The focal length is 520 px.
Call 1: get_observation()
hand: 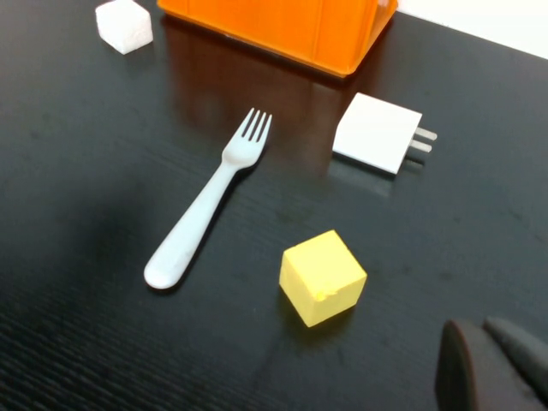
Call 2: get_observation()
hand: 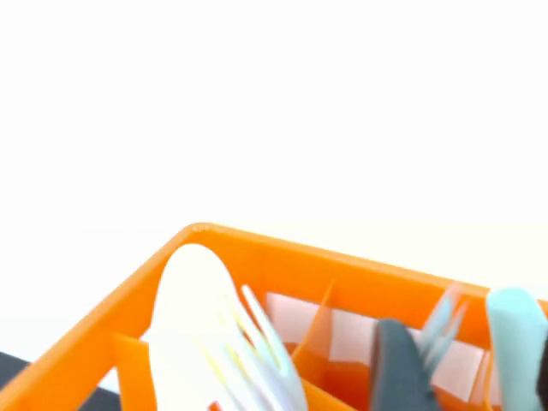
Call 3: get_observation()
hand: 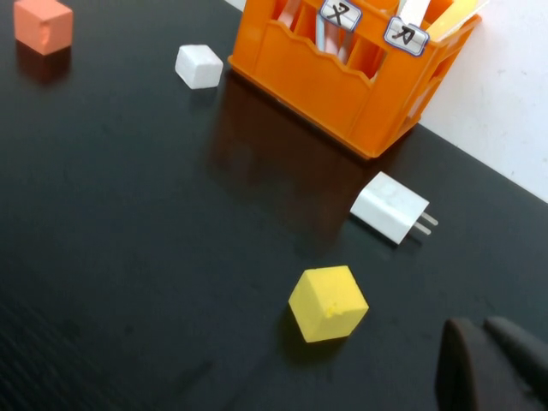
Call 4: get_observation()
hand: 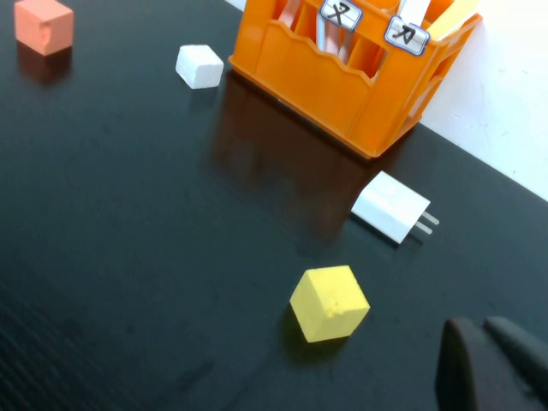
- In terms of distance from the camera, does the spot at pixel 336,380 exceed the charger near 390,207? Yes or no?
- No.
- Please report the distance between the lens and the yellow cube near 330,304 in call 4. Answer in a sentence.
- The camera is 33.2 centimeters from the yellow cube near 330,304 in call 4.
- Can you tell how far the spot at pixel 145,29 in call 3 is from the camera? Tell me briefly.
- Roughly 57.8 centimeters from the viewpoint.
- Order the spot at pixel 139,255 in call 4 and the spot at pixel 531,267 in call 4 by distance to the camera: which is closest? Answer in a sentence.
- The spot at pixel 139,255 in call 4 is the nearer one.
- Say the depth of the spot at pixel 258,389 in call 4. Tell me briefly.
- About 31.5 centimeters from the camera.
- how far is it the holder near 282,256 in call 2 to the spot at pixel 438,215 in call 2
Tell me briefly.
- Around 6.8 centimeters.
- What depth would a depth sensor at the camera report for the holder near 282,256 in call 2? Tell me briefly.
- 22.4 centimeters or so.
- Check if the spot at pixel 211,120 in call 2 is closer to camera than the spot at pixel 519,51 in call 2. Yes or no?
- No.
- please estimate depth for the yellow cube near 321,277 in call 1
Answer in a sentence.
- It's 28.6 centimeters away.
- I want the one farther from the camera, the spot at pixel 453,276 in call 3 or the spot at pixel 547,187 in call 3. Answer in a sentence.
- I think the spot at pixel 547,187 in call 3.
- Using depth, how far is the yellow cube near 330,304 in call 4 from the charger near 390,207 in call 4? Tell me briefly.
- Roughly 13.7 centimeters in a straight line.
